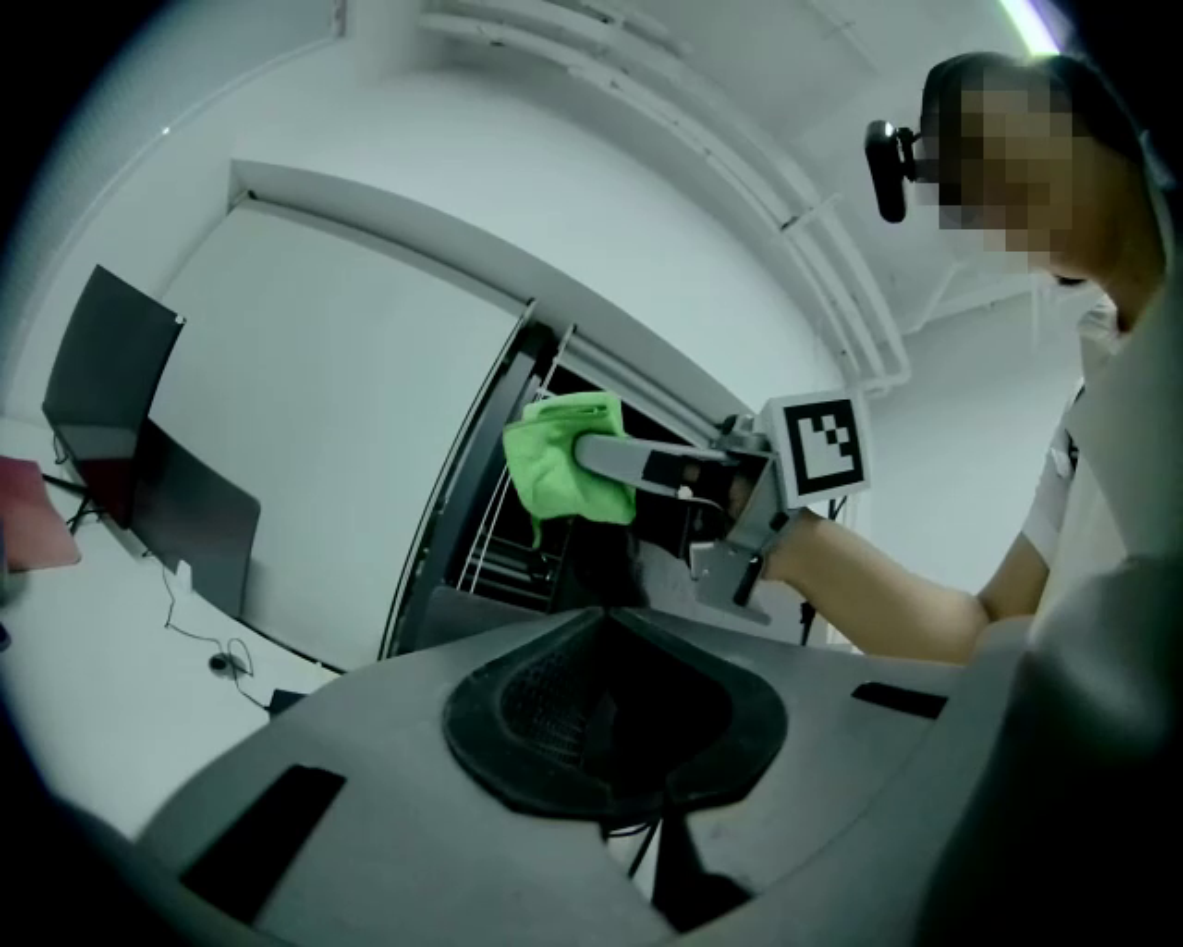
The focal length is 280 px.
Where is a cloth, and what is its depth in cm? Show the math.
Location: (553, 463)
Opposite edges: (557, 396), (584, 519)
Size in pixels = sqrt((584 - 557)^2 + (519 - 396)^2) = 126 px
Actual size ≈ 9.2 cm
Depth = focal length * actual size / size in pixels = 280 * 9.2 / 126 = 20.4 cm
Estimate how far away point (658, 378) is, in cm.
94.5
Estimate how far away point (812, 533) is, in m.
0.157
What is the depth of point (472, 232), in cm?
55.8
